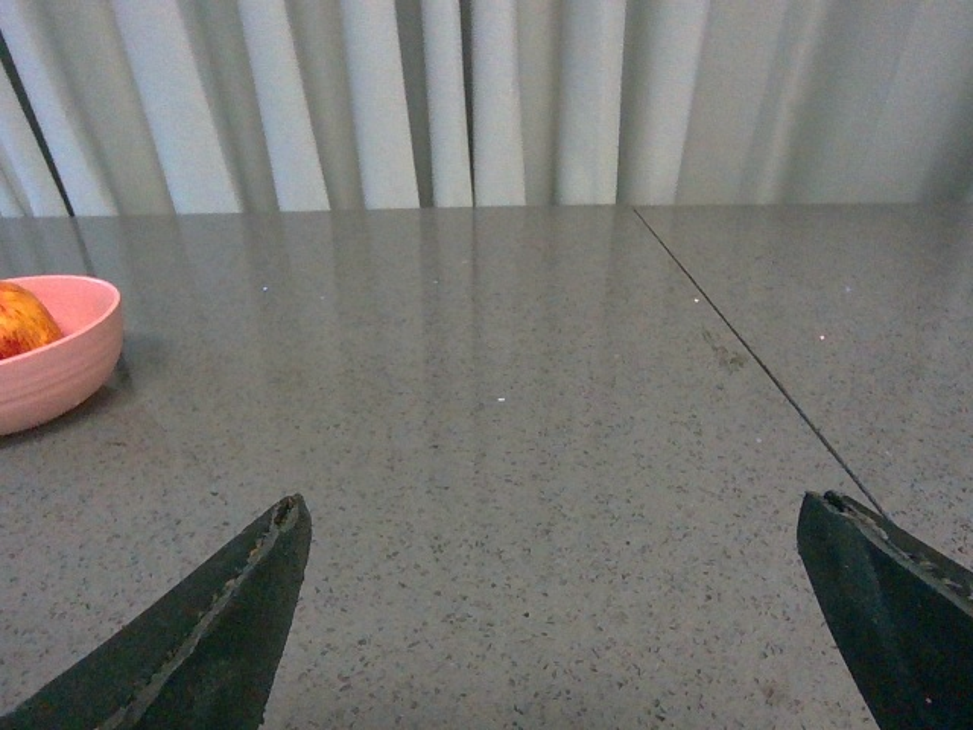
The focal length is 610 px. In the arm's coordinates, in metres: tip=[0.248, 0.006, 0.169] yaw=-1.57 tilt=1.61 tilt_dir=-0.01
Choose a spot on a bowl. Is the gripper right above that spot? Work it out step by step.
Bowl: pixel (53, 367)
Where the gripper would land: below the picture
Error right in the picture ≈ -0.226 m
Error up in the picture ≈ 0.188 m
Picture right, in the arm's axes = (cos(yaw), sin(yaw)) = (cos(-1.57), sin(-1.57)) = (0.001, -1.000)
Picture up, in the arm's axes = (-sin(yaw), cos(yaw)) = (1.000, 0.001)
Move = error right × picture right + error up × picture up = -0.226 × (0.001, -1.000) + 0.188 × (1.000, 0.001) = (0.188, 0.226) m
Goal = tip + move = (0.248, 0.006) + (0.188, 0.226) = (0.436, 0.232) m
Distance to move = √(0.188² + 0.226²) = 0.294 m
Lined up (within 0.02 m)? 0.294 ≥ 0.02, so no
